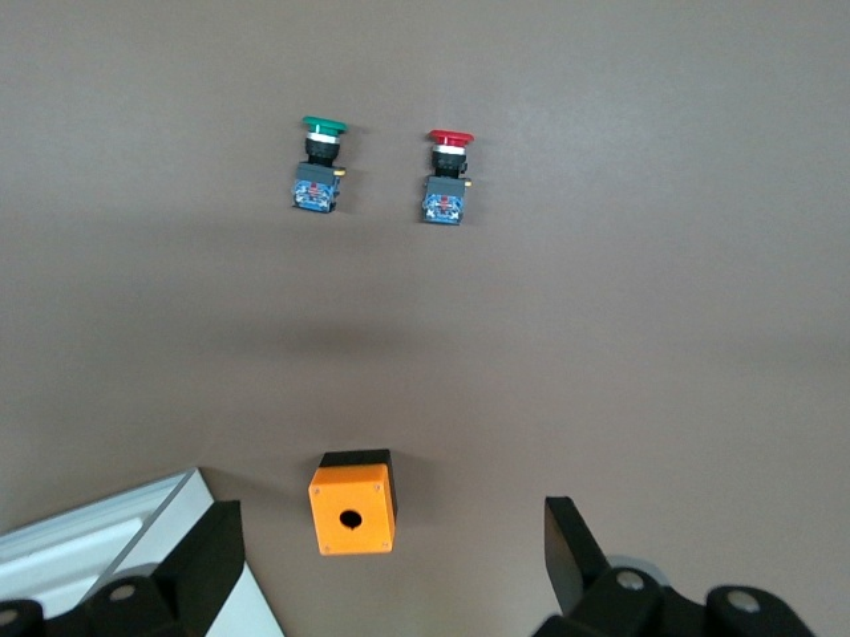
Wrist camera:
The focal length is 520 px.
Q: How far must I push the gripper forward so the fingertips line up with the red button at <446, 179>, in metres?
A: ~0.294 metres
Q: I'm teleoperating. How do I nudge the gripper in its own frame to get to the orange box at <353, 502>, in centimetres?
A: 5.7 centimetres left, 15.0 centimetres down, 31.0 centimetres forward
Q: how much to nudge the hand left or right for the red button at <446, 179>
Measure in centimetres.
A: 3.0 centimetres right
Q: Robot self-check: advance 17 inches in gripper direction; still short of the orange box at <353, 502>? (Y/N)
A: N
